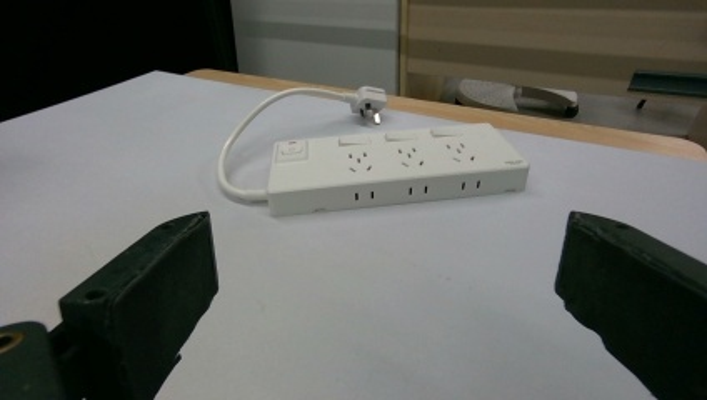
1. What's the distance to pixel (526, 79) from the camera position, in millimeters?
Roughly 1362 millimeters.
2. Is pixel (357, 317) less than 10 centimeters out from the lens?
nope
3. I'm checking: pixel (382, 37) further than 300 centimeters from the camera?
nope
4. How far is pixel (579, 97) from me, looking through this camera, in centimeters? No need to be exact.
It's 206 centimeters away.
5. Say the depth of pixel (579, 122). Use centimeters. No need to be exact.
That's 182 centimeters.
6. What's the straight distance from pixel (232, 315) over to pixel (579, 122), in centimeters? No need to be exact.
Estimated: 207 centimeters.
